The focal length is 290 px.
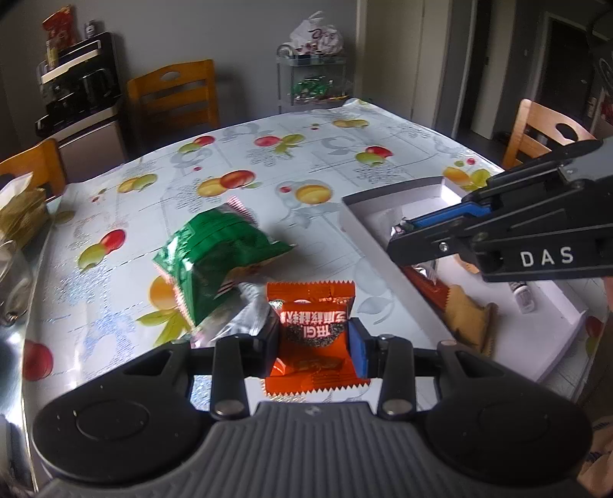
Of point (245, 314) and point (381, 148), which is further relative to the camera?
point (381, 148)

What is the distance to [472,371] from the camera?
73 mm

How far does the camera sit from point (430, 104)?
2091 millimetres

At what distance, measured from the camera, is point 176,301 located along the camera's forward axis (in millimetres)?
286

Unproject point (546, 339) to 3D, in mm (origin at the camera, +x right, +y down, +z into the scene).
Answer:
(272, 96, 231)

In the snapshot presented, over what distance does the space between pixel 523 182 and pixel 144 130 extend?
145.8 centimetres

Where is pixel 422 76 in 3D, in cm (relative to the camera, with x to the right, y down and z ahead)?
(98.3, -157.4, 199.6)

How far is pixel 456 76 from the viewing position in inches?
75.94

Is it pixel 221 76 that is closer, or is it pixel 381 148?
pixel 381 148

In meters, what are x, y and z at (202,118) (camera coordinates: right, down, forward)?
(-0.532, -0.676, 1.212)

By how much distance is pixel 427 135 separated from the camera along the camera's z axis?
0.560 m

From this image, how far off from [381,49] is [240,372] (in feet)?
7.766

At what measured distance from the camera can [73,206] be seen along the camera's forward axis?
0.424 m

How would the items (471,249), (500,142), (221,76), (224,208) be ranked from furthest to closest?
(500,142) > (221,76) > (224,208) > (471,249)

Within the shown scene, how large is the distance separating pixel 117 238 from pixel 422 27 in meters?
2.641

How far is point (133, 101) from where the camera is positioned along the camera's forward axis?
98.7 centimetres

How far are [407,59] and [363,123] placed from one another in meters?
1.928

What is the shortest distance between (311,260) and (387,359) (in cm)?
24.6

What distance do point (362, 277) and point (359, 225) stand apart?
5.7cm

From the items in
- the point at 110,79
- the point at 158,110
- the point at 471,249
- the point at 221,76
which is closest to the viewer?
the point at 471,249

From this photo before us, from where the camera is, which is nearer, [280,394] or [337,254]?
[280,394]

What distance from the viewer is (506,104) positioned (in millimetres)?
2443

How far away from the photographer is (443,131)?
232.1cm
